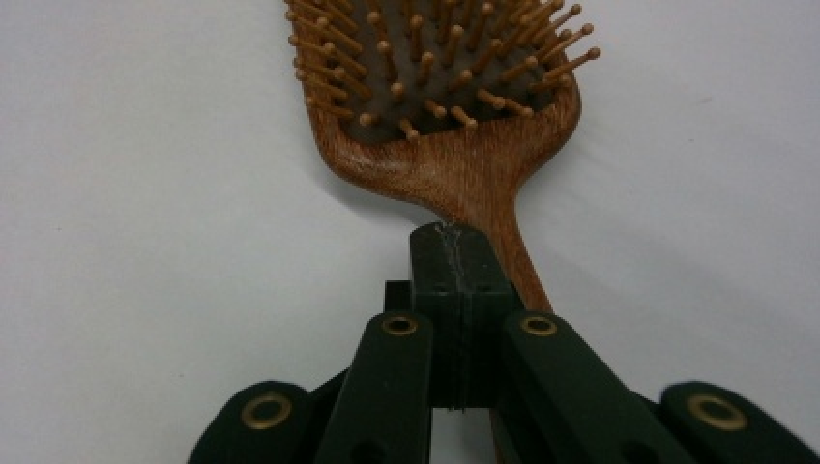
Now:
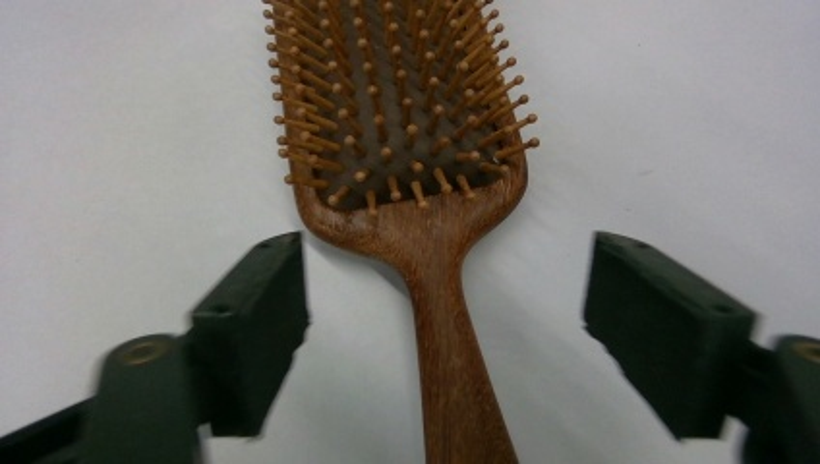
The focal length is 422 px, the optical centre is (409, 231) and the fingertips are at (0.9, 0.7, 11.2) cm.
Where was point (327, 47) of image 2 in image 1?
out of view
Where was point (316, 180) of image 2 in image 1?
[339, 108]
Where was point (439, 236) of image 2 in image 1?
[488, 168]
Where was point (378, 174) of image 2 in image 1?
[411, 100]
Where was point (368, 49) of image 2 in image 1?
out of view
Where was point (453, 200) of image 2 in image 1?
[500, 128]
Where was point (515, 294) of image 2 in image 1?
[575, 238]
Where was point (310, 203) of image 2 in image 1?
[333, 138]
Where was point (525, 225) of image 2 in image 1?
[577, 163]
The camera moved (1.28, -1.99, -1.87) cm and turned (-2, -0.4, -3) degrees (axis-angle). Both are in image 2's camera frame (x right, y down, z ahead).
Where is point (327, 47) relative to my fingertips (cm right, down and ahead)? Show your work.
Same point in image 1: out of view, so can't triangulate
Depth by eye ≈ 14.6 cm
Right of the camera = (x - centre x) × depth / focal length = (327 - 409) × 14.6 / 422 = -2.8 cm
Down from the camera = (y - centre y) × depth / focal length = (47 - 231) × 14.6 / 422 = -6.4 cm
From the fingertips = (right, down, depth) - fingertips = (-2.8, -6.4, 14.6) - (0.9, 0.7, 11.2) = (-3.7, -7.1, 3.4) cm
Would the fingertips close on that exact spot? no
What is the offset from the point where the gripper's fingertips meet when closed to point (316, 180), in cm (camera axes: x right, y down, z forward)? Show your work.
Same point in image 1: (339, 108)
Lens distortion: small
Corrected for the turn = (339, 108) rotated by (2, 0.4, 3) degrees = (348, 89)
Parallax in y = 89 - 180 = -91 px
Pixels from centre = 89 - 231 = -142 px
Depth = (focal length × move down - pixels from centre × move ahead) / parallax = (422 × (-1.99) - (-142) × (-1.87)) / (-91) = (-839.78 - 265.54) / (-91) = -1105.32 / (-91) = 12.1 cm
Right of the camera = (x - centre x) × depth / focal length = (316 - 409) × 12.1 / 422 = -2.7 cm
Down from the camera = (y - centre y) × depth / focal length = (180 - 231) × 12.1 / 422 = -1.5 cm
From the fingertips = (right, down, depth) - fingertips = (-2.7, -1.5, 12.1) - (0.9, 0.7, 11.2) = (-3.6, -2.2, 0.9) cm
Would the fingertips close on that exact spot? no
